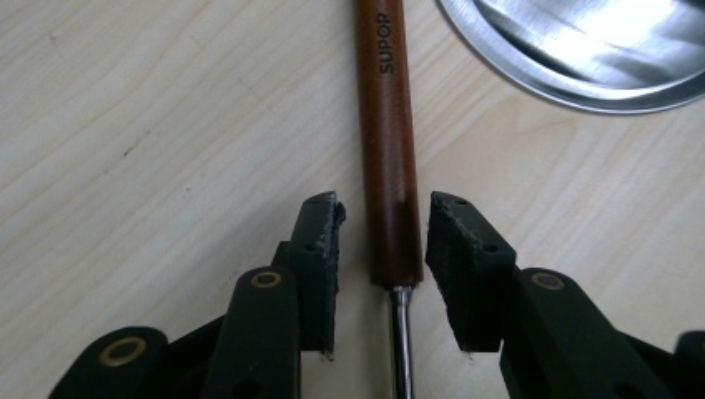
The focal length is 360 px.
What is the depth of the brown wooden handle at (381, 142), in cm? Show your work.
Real size: about 1.6 cm
Edges: (363, 144), (413, 141)
Size in the image = sqrt((413 - 363)^2 + (144 - 141)^2) = 50 px
Distance = focal length * real size / size in the image = 360 * 1.6 / 50 = 11.5 cm
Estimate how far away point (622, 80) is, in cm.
14.0
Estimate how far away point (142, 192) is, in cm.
13.1
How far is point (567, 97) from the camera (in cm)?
13.9
